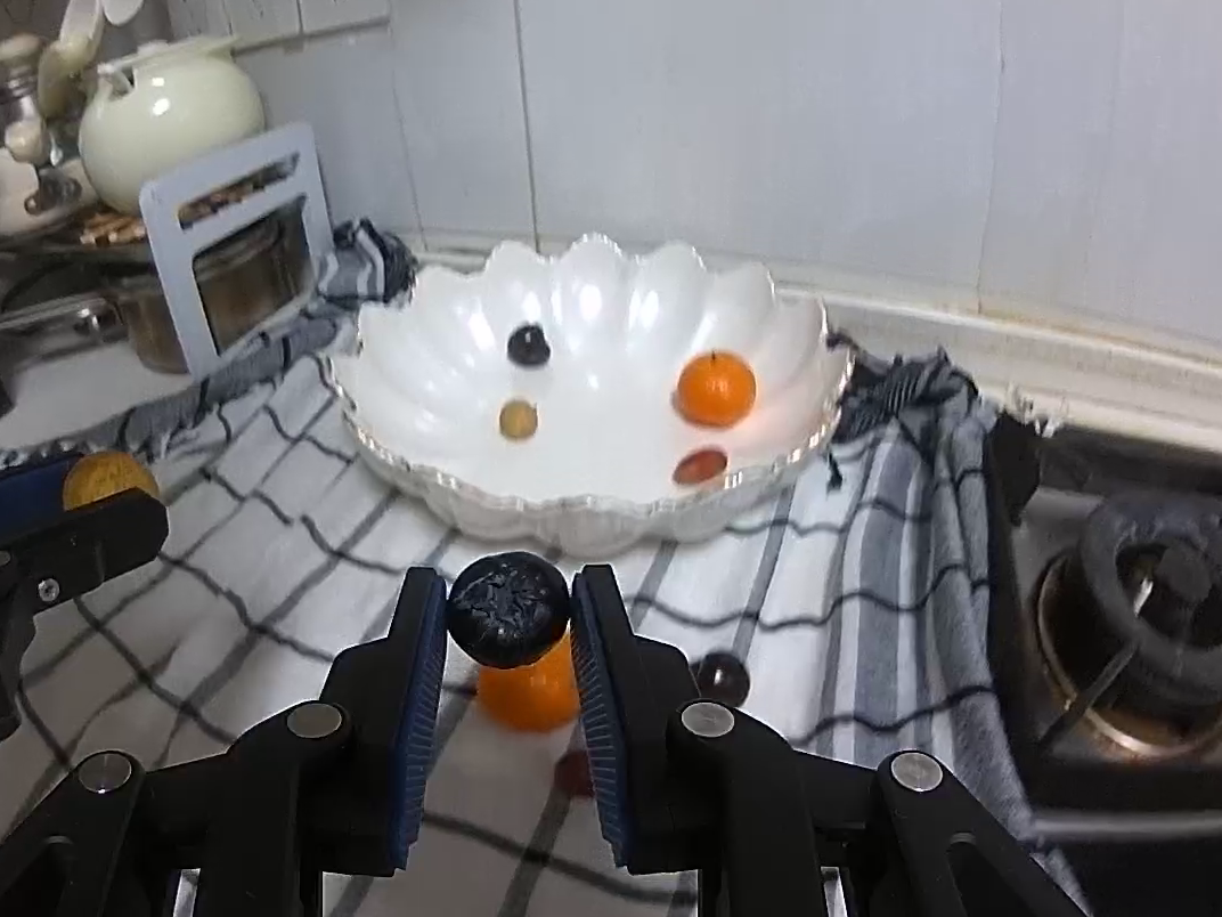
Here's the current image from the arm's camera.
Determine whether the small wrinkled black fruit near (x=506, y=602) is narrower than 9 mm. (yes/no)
No
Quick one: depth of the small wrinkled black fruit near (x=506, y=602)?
113 mm
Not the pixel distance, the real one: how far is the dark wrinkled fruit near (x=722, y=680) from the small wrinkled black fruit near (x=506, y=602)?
165 mm
